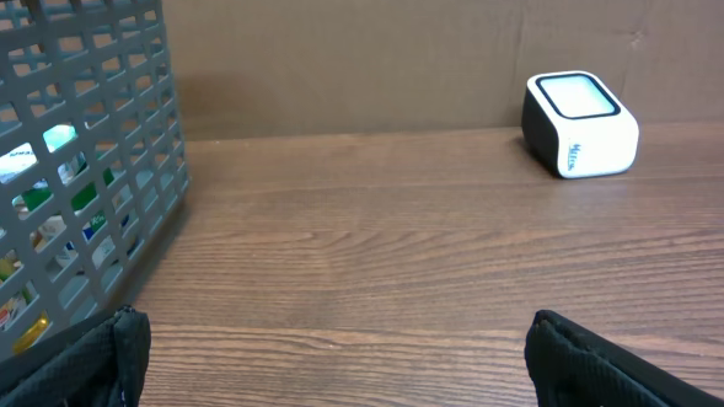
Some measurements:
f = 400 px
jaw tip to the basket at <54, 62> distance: 237 mm
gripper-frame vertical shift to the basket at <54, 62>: up 36 mm
